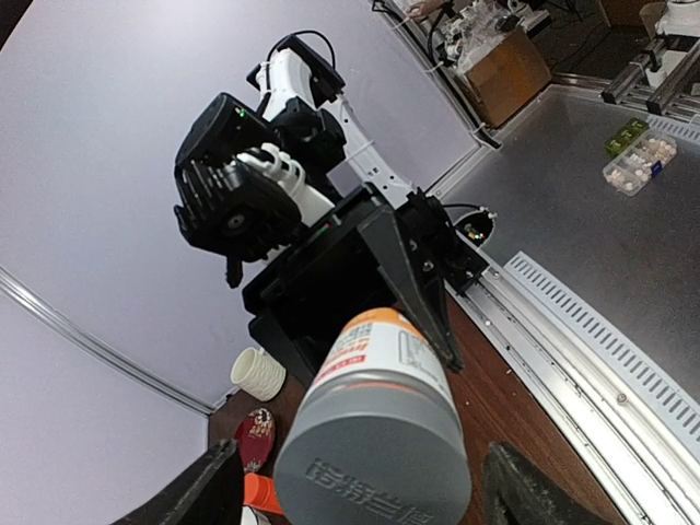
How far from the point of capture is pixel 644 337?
0.33 metres

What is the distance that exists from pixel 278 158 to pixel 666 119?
0.66 metres

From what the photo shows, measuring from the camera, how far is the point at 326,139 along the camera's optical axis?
0.29 metres

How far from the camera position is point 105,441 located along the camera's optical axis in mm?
623

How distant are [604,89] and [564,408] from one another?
0.65m

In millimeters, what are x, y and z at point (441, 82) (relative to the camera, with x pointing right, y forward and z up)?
(169, 686, 399)

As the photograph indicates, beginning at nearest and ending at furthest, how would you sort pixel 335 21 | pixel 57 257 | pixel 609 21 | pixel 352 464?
pixel 352 464 → pixel 335 21 → pixel 57 257 → pixel 609 21

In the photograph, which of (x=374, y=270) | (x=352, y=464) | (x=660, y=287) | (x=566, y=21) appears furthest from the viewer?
(x=566, y=21)

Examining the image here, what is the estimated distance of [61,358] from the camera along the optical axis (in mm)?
672

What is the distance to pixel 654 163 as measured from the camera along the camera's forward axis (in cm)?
41.1

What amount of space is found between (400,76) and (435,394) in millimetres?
730

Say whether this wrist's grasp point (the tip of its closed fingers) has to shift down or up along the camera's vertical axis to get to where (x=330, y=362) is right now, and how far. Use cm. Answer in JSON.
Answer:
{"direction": "up", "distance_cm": 2.3}

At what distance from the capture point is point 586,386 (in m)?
0.35

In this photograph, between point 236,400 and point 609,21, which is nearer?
point 236,400

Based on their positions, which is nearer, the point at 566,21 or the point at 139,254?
the point at 139,254

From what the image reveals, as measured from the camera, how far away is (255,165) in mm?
151

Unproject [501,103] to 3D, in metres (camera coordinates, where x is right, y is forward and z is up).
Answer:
(0.318, 0.728, 0.384)

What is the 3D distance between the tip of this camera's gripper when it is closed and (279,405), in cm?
69.1

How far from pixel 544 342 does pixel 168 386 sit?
0.92m

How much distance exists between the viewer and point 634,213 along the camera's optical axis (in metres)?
0.42

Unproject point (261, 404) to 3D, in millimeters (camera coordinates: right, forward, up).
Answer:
(-219, 769, -290)

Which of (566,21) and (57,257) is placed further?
(566,21)

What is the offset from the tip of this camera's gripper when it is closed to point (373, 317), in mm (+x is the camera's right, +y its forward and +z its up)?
(5, 61, 35)

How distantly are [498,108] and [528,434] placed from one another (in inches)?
26.56

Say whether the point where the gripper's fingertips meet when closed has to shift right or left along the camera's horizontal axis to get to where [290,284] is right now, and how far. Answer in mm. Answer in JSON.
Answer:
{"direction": "left", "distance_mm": 37}

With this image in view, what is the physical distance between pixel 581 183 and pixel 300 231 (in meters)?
0.52

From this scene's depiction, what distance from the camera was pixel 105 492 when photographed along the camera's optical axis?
53.1cm
